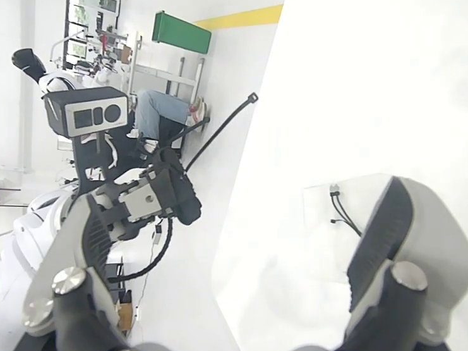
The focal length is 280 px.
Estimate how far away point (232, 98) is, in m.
2.100
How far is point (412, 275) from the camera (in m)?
0.070
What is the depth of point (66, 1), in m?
5.745
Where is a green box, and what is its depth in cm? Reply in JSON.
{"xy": [175, 31], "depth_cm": 244.1}
